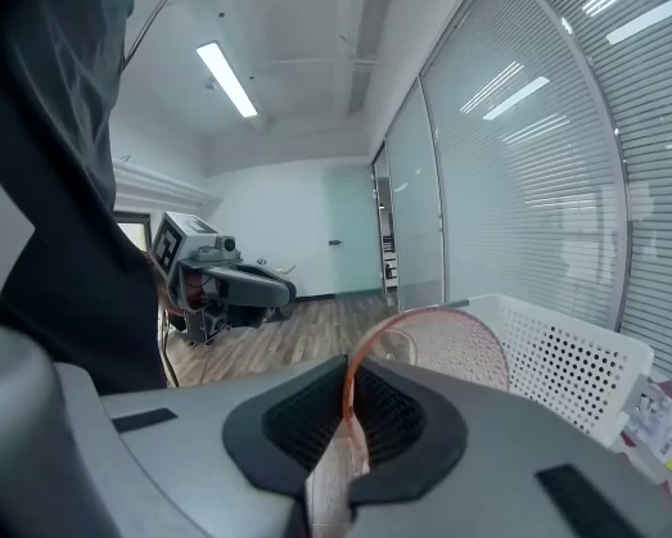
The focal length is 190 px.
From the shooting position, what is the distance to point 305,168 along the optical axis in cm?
318.3

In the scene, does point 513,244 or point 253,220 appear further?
point 253,220

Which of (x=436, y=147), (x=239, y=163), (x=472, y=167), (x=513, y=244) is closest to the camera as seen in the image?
(x=513, y=244)

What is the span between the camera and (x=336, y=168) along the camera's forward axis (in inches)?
125.63

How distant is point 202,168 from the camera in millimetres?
3085

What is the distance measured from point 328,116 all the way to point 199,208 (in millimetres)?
2964

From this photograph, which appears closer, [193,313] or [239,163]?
[193,313]

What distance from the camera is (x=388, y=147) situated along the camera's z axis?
2.149 meters

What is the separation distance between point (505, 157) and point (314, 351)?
2.166 metres

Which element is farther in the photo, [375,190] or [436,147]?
[375,190]

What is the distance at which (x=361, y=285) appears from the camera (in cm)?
357.6

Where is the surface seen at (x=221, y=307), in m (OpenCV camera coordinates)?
(-0.124, 0.042, 0.195)

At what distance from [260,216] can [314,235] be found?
1.030m

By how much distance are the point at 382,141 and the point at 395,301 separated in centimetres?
246.7

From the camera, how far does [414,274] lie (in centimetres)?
197.9

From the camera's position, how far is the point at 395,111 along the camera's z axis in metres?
1.670

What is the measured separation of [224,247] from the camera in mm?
207

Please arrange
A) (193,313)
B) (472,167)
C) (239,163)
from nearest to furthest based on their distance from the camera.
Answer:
(193,313) → (472,167) → (239,163)

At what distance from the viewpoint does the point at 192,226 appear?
7.37 inches

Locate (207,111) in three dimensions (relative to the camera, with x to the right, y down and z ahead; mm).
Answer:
(-2085, -2446, 2256)

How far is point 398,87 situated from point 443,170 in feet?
3.871

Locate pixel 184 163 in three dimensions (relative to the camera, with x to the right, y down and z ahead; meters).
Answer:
(-2.568, -1.721, 2.585)

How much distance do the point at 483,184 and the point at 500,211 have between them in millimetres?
187
